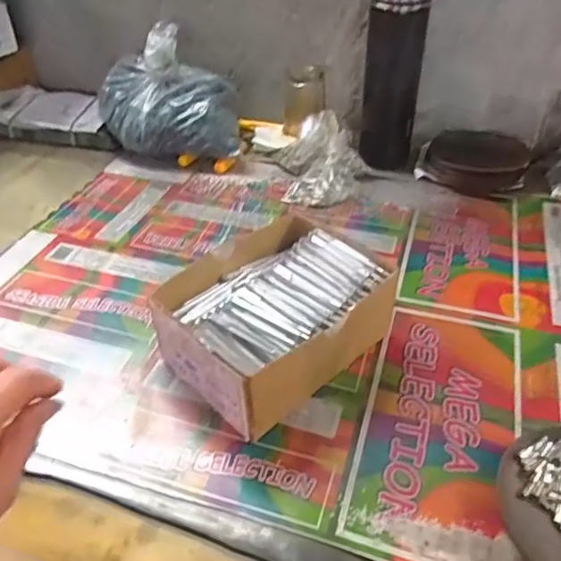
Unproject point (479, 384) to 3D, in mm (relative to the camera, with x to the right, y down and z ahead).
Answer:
(154, 81, 410)

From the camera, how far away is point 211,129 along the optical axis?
64.6 cm

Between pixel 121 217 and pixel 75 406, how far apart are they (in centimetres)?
26.4

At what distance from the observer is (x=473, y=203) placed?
614mm

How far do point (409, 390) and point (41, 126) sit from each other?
60.9 cm

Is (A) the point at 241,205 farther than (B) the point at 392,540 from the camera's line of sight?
Yes

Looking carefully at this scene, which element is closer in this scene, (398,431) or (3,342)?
(398,431)

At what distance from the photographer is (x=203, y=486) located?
34.6 centimetres

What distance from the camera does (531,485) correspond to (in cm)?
33.3

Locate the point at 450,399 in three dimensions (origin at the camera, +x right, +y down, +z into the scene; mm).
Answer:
(129, 90, 399)

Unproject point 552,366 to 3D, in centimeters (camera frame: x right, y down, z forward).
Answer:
(21.6, 6.9, 42.0)

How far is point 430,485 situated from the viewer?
346 mm

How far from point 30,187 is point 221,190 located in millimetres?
236

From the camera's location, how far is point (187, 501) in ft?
1.10

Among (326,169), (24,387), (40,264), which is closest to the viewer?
(24,387)

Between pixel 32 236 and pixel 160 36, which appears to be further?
pixel 160 36

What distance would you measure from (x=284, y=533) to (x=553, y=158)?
0.55 meters

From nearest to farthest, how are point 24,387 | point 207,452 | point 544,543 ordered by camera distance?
1. point 24,387
2. point 544,543
3. point 207,452

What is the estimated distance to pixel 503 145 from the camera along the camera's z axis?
26.11 inches

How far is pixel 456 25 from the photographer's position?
2.045 ft

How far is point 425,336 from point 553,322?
0.12 metres

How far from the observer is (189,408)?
1.306ft

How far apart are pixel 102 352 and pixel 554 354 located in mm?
371
